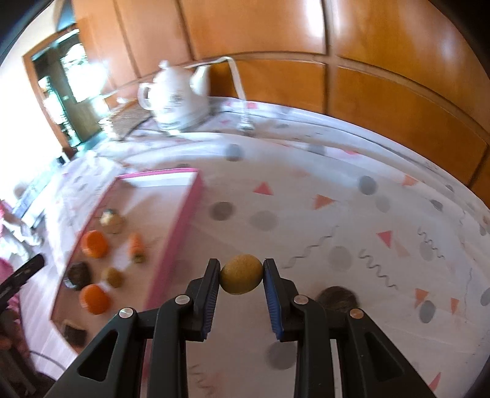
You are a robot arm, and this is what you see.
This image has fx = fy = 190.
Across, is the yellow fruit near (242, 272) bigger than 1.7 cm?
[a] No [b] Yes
[b] Yes
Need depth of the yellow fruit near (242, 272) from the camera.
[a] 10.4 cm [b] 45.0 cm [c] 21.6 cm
[a] 10.4 cm
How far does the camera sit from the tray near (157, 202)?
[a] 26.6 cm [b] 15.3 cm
[a] 26.6 cm
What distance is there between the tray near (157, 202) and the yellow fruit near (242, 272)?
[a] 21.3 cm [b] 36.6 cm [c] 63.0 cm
[a] 21.3 cm
